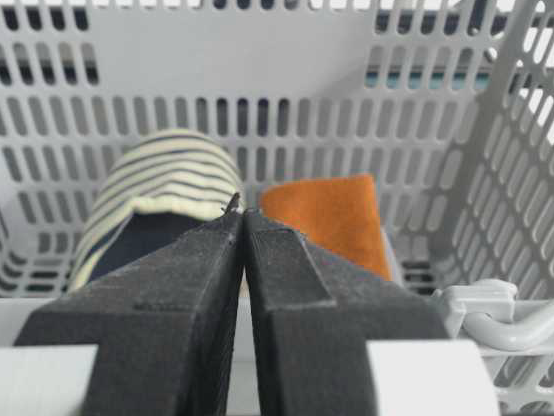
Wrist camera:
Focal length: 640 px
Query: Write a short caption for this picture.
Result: Gripper over a grey basket of fabric items
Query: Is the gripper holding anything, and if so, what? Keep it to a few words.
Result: Nothing that can be seen
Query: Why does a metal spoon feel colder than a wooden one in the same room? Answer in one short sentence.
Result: Metal conducts heat away from your hand faster than wood does.
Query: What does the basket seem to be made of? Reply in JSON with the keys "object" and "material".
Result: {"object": "basket", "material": "plastic"}
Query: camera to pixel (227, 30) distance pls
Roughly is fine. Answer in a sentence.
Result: The depth is 439 mm.
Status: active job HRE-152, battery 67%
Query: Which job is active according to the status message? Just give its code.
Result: HRE-152
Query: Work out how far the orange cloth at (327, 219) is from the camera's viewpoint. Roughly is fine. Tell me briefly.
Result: About 428 mm from the camera.
